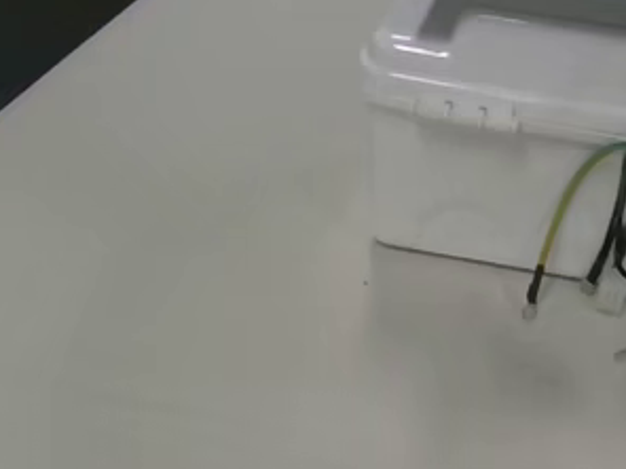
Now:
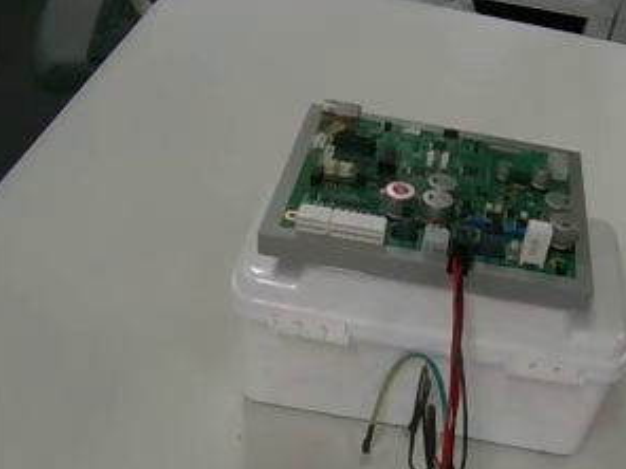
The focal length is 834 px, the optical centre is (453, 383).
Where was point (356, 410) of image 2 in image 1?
[518, 257]
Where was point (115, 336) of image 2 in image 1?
[215, 177]
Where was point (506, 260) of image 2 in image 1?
out of view
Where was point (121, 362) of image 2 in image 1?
[221, 201]
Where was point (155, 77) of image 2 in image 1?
out of view
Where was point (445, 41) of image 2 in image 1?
out of view
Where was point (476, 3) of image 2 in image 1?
out of view
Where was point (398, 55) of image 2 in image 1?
out of view
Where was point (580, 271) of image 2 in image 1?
out of view
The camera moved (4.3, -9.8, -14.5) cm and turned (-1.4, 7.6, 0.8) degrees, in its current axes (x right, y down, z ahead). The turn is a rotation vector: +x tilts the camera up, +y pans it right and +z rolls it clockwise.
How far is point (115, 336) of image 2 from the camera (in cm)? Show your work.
In image 1: (215, 177)
Lens distortion: small
Corrected for the turn = (215, 177) rotated by (1.4, -7.6, -0.8) degrees = (85, 149)
Parallax in y = 149 - 336 = -187 px
Pixels from centre = 149 - 383 = -234 px
Depth = (focal length * move down - pixels from centre * move ahead) / parallax = (834 * (-9.8) - (-234) * (-14.5)) / (-187) = (-8173.2 - 3393) / (-187) = -11566.2 / (-187) = 61.9 cm
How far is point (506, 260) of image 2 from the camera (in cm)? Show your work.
In image 1: out of view, so can't triangulate
Depth ~ 50.0 cm
